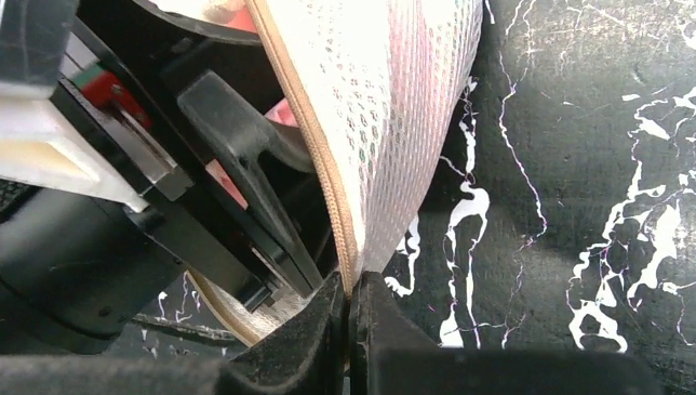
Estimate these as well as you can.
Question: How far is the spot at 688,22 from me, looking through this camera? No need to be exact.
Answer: Around 18 centimetres.

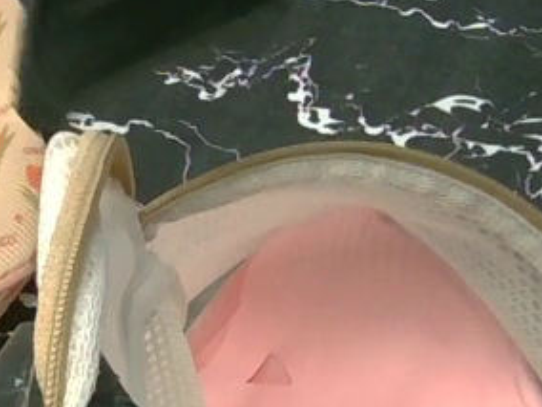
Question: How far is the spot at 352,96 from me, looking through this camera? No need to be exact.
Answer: Around 50 centimetres.

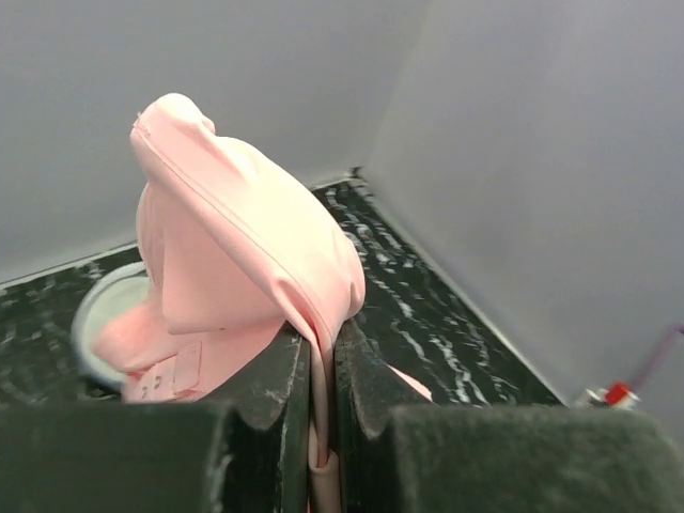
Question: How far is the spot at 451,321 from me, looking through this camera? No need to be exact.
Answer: Around 77 centimetres.

